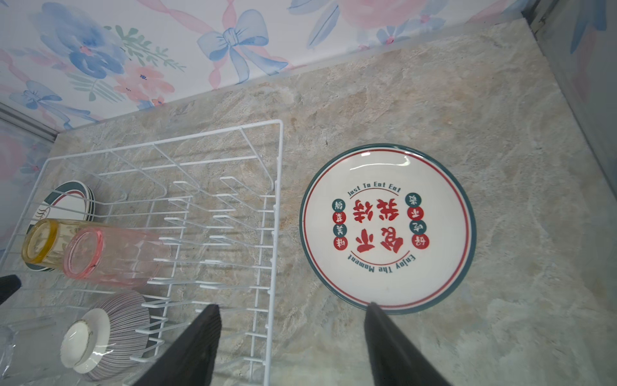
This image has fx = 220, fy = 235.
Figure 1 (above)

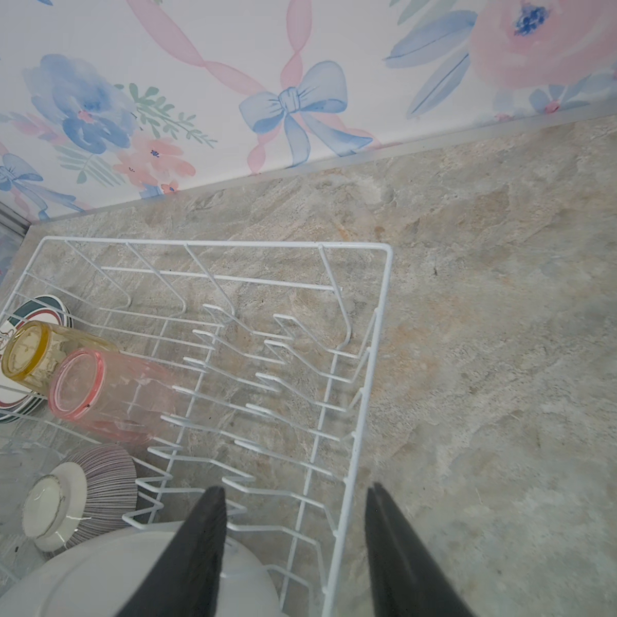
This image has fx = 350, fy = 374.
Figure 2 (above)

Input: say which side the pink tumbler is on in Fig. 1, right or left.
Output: left
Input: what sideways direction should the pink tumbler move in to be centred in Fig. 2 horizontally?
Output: right
